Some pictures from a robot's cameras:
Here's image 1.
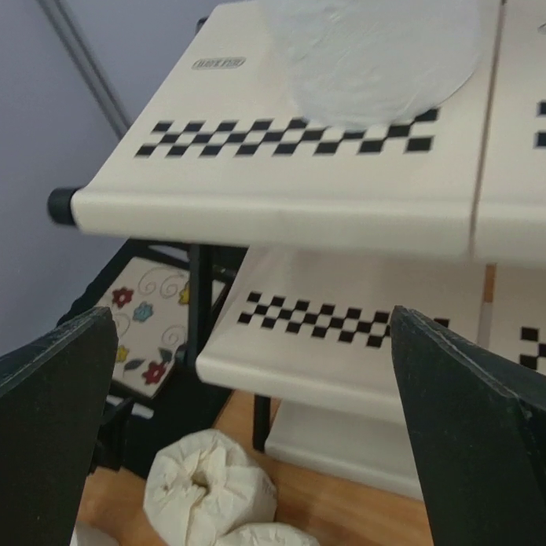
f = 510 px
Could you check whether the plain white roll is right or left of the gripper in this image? Right.
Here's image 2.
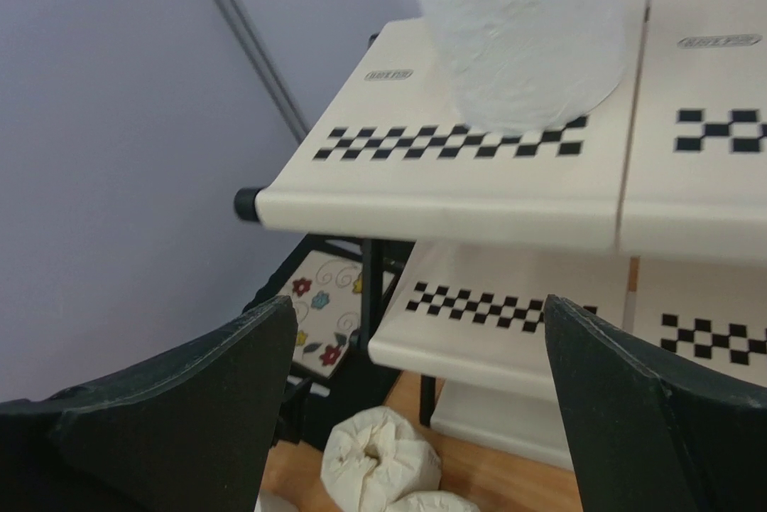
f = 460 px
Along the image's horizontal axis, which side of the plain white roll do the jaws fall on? Left.
